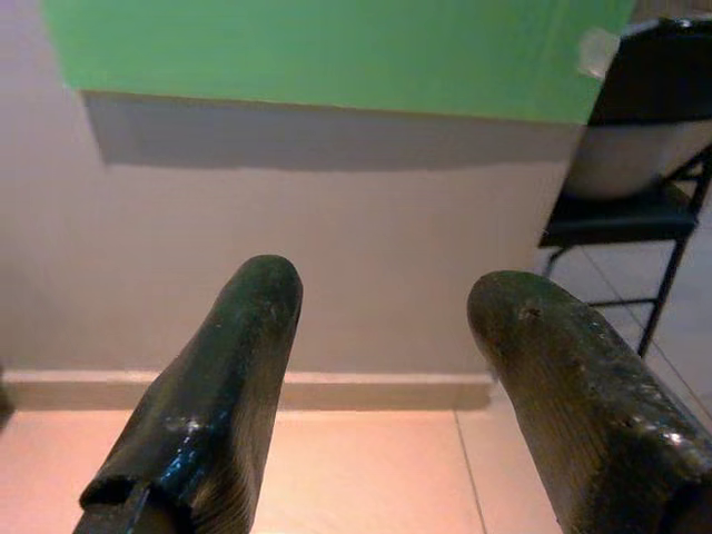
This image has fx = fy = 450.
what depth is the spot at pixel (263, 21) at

0.439 meters

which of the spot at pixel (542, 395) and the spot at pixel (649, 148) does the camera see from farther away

The spot at pixel (649, 148)

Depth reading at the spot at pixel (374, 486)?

0.795 meters

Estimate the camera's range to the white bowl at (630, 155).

0.784 meters

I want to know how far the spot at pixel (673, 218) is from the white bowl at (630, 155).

0.156 meters

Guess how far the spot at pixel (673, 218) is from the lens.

0.826 meters

